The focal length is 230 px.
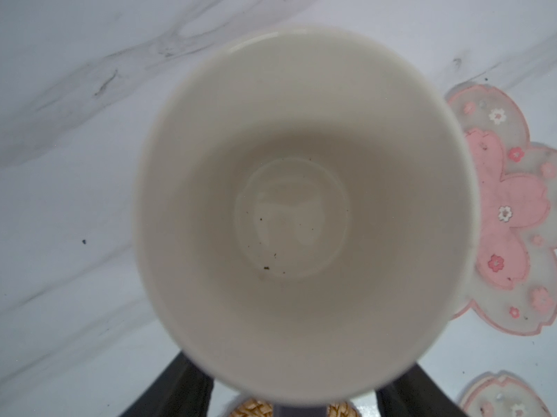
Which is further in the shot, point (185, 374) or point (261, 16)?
point (261, 16)

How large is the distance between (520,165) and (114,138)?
0.881ft

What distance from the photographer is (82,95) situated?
0.156 m

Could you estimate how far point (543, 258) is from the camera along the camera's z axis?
5.71 inches

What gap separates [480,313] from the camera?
0.144 m

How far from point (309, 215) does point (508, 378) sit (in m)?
0.161

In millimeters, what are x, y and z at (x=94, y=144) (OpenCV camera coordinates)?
(-114, -38, 154)

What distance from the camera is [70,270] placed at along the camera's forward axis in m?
0.150

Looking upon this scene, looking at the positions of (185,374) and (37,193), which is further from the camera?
(37,193)

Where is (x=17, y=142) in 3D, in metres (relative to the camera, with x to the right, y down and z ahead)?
(-0.159, -0.038, 0.155)

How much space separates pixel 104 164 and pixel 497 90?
0.265 metres

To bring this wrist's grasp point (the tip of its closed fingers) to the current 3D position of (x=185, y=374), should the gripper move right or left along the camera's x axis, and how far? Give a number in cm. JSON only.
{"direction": "left", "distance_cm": 3.2}

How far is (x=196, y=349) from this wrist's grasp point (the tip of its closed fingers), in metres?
0.051

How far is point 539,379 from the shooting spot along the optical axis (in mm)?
142

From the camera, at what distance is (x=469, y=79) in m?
0.154

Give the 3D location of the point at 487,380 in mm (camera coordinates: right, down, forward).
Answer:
(133, 102, 142)

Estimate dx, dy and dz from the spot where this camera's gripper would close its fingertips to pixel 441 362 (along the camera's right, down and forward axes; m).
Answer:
(0.098, 0.042, 0.048)

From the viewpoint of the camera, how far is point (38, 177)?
153 mm

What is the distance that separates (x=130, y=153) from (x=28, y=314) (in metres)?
0.105

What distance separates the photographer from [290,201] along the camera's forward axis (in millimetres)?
140

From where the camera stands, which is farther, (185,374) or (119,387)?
(119,387)

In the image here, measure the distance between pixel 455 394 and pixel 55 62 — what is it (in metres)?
0.321

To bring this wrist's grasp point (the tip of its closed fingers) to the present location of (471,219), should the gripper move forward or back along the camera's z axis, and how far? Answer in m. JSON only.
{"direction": "back", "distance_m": 0.039}

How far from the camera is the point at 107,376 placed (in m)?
0.147
